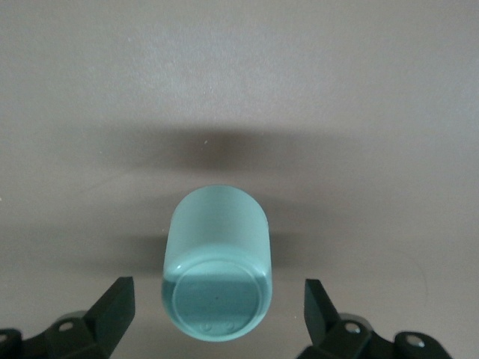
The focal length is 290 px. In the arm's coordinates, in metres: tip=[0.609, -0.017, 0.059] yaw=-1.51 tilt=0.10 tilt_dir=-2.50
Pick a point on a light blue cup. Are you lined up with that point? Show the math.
Light blue cup: pixel (217, 291)
Where the gripper would land: (222, 286)
Gap right in the picture ~ -0.002 m
Gap up in the picture ~ 0.010 m
Picture right, in the arm's axes = (cos(yaw), sin(yaw)) = (cos(-1.51), sin(-1.51)) = (0.061, -0.998)
Picture up, in the arm's axes = (-sin(yaw), cos(yaw)) = (0.998, 0.061)
Move = gap right * picture right + gap up * picture up = -0.002 * (0.061, -0.998) + 0.010 * (0.998, 0.061) = (0.010, 0.003) m
Goal = tip + move = (0.609, -0.017) + (0.010, 0.003) = (0.619, -0.014) m
Distance to move = sqrt(0.010**2 + 0.003**2) = 0.010 m
Lined up (within 0.02 m)? 0.010 < 0.02, so yes
